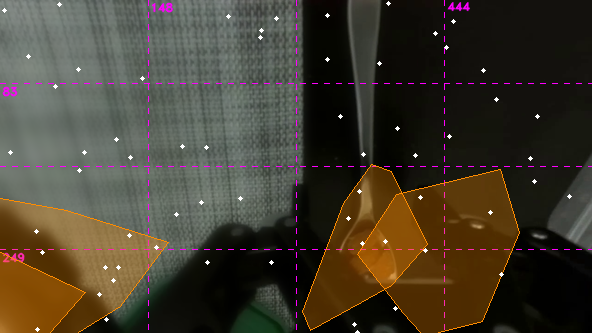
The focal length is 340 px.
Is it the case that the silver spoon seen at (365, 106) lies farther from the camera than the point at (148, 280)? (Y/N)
N
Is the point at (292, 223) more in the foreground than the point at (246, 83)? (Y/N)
Y
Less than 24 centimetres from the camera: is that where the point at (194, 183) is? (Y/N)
Y
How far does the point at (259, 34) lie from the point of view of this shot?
about 14.5 centimetres
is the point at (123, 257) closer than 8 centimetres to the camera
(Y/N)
N
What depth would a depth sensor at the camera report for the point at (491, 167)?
about 18.1 centimetres
